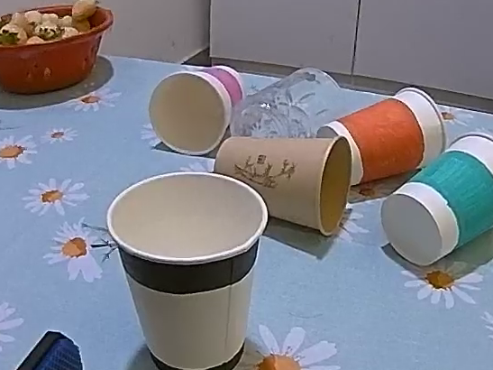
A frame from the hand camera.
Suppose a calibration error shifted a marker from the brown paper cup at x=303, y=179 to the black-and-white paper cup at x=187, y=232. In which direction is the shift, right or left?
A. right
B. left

B

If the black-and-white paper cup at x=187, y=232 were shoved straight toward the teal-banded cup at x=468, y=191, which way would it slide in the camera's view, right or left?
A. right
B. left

A

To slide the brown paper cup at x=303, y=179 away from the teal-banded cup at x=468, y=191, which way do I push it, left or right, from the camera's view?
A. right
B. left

B

